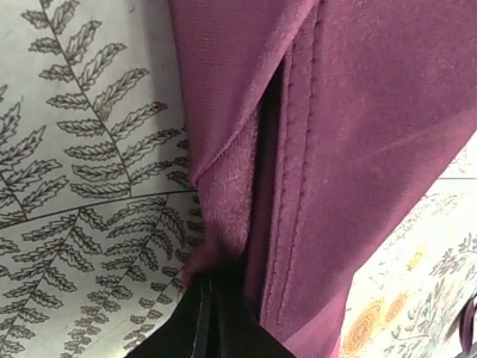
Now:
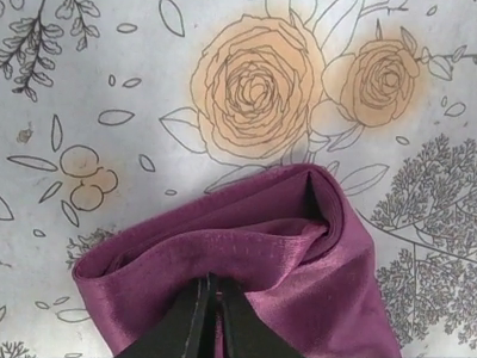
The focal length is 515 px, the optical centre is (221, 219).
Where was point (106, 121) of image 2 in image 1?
out of view
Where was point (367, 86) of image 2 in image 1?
out of view
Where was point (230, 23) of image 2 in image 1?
out of view
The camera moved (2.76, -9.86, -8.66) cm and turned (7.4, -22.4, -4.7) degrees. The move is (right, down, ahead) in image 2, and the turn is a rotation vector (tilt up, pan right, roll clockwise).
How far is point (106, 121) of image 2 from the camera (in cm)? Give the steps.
Match in image 1: out of view, so can't triangulate
Depth by eye: about 12.7 cm
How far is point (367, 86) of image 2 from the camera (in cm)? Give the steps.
Match in image 1: out of view, so can't triangulate
Depth by eye: about 15.2 cm
